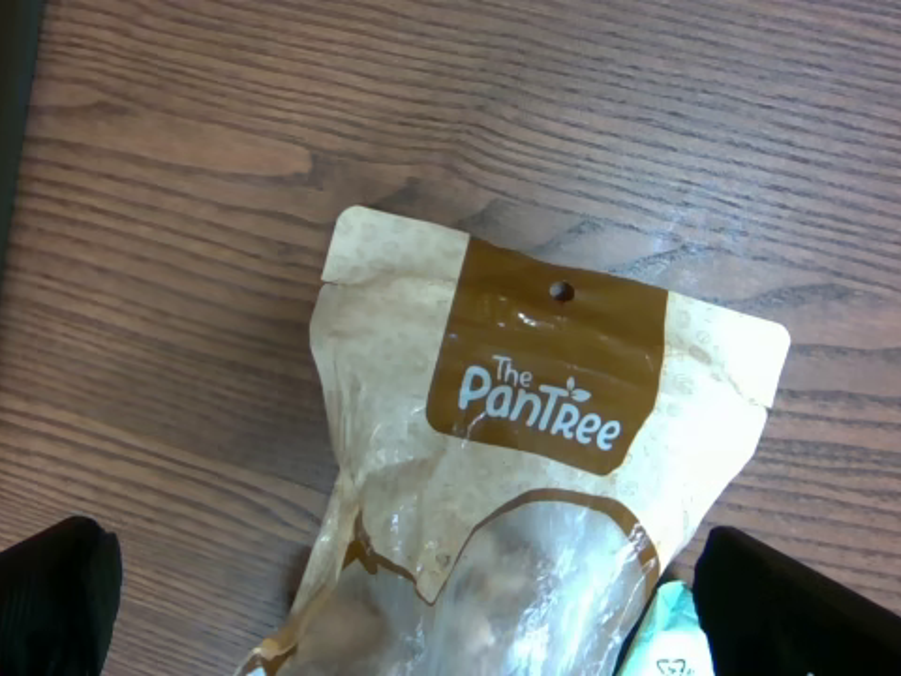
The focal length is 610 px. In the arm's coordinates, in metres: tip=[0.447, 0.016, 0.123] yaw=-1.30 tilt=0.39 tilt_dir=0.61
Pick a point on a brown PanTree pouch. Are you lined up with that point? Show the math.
Brown PanTree pouch: pixel (550, 391)
Going straight down, the gripper lands at: (436, 427)
Gap right in the image ≈ 0.034 m
Gap up in the image ≈ 0.010 m
Image right, in the arm's axes = (cos(yaw), sin(yaw)) = (cos(-1.30), sin(-1.30)) = (0.267, -0.964)
Image up, in the arm's axes = (-sin(yaw), cos(yaw)) = (0.964, 0.267)
Move = gap right × image right + gap up × image up = 0.034 × (0.267, -0.964) + 0.010 × (0.964, 0.267) = (0.019, -0.030) m
Target = tip + move = (0.447, 0.016) + (0.019, -0.030) = (0.466, -0.014) m
Distance to move = √(0.019² + (-0.030)²) = 0.036 m
Lined up (within 0.02 m)? 0.036 ≥ 0.02, so no
